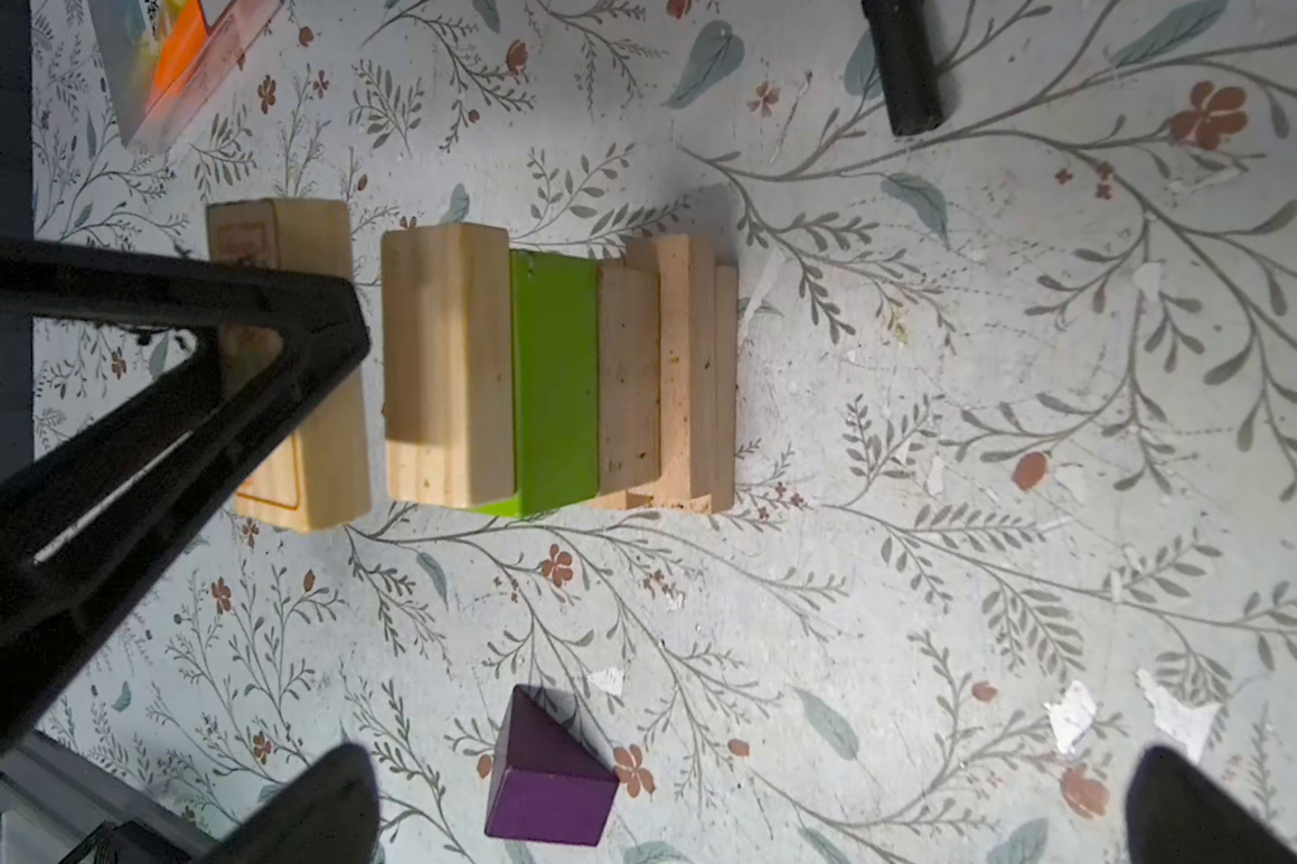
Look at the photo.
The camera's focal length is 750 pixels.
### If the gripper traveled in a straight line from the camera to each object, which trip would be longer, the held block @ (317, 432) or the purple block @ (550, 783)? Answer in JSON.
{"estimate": "the purple block"}

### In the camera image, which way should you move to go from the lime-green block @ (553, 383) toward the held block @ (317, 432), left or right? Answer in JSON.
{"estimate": "left"}

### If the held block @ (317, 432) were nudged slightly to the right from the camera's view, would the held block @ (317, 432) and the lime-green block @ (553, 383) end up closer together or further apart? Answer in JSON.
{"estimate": "closer together"}

